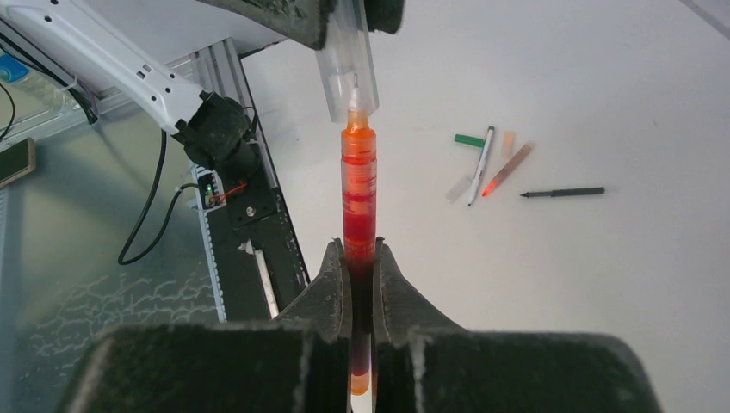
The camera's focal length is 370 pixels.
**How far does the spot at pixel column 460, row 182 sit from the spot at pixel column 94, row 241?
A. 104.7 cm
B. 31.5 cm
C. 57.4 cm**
C

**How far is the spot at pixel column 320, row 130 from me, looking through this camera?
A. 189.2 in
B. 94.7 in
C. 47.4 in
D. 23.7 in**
D

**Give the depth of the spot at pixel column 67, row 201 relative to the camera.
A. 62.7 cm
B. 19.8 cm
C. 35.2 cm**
A

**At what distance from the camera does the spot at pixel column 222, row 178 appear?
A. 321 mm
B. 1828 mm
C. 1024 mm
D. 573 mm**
D

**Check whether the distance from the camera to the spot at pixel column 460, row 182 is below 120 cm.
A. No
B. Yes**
B

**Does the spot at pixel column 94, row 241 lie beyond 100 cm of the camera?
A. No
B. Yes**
A

